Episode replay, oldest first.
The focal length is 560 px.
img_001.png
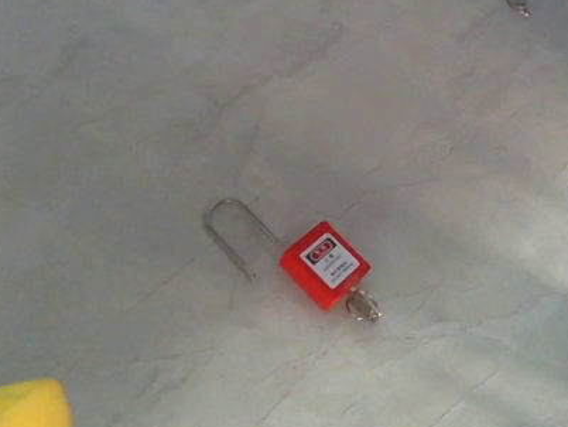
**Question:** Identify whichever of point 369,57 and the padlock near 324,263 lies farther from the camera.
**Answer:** Point 369,57

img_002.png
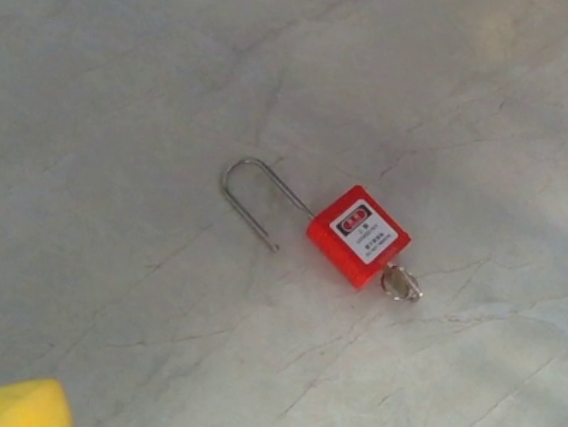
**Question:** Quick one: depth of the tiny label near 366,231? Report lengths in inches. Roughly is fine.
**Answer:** About 12 inches

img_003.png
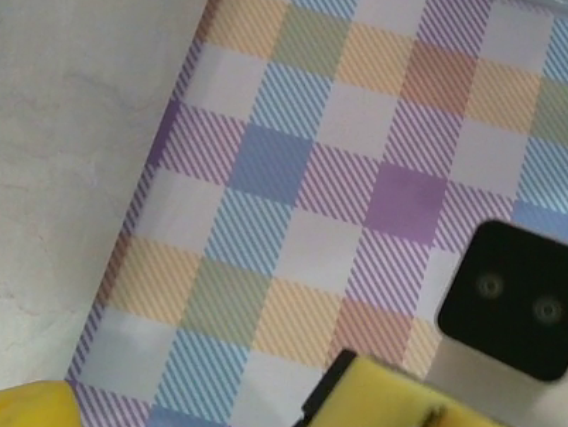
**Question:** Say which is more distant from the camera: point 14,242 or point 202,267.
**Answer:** Point 202,267

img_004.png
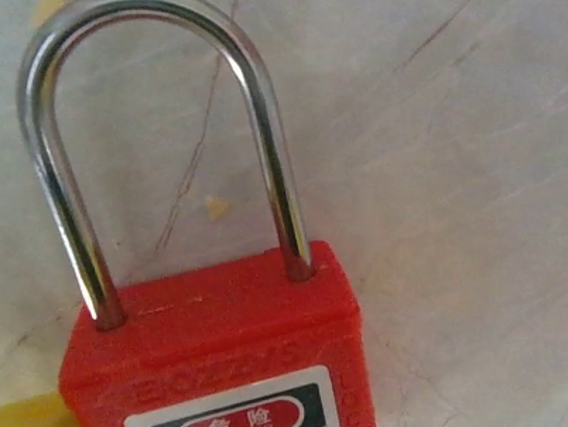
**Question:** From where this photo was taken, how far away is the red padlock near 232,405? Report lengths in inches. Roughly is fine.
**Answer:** About 3 inches

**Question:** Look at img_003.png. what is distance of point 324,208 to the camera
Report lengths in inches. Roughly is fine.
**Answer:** About 27 inches

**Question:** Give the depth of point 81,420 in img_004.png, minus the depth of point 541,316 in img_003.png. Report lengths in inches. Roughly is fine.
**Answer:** -3 inches

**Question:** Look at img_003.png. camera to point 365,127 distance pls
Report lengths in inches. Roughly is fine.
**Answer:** About 28 inches

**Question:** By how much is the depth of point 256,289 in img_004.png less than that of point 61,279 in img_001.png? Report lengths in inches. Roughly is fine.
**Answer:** 10 inches

